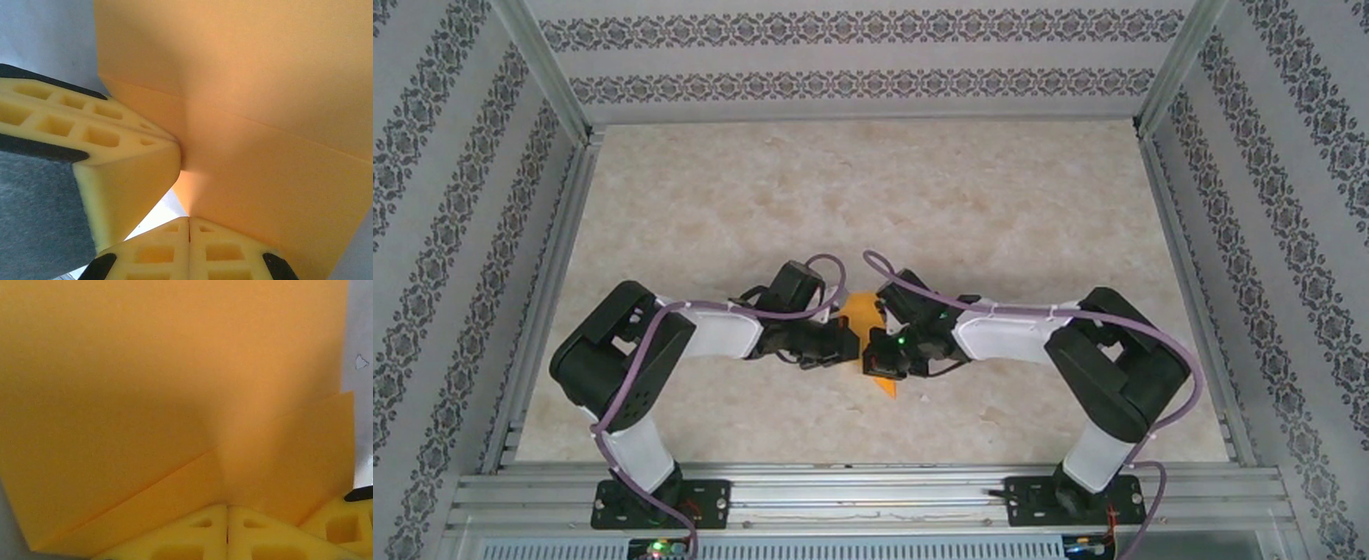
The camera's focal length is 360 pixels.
The side of the gripper that the sheet seen at (167,308) is on is the left.
Viewed through the wrist-mounted camera, the sheet seen at (167,308) is displaced vertically from the gripper's boresight by 5.7cm up.
